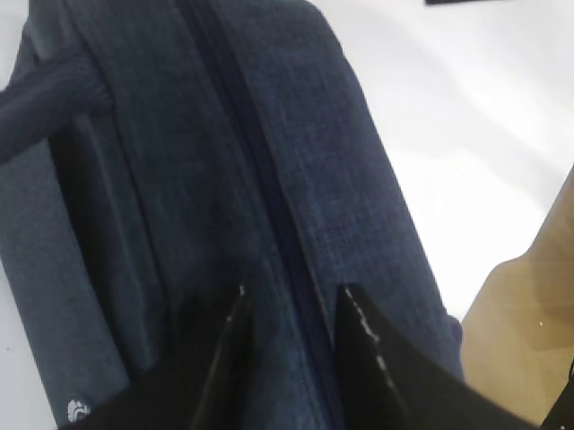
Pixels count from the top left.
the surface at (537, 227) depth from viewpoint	45.5 cm
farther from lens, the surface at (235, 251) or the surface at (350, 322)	The surface at (235, 251)
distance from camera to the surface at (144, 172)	12.6 cm
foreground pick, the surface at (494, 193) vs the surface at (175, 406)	The surface at (175, 406)
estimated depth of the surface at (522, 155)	47.2 cm
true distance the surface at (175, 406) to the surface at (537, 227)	47.5 cm
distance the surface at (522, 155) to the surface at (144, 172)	45.3 cm
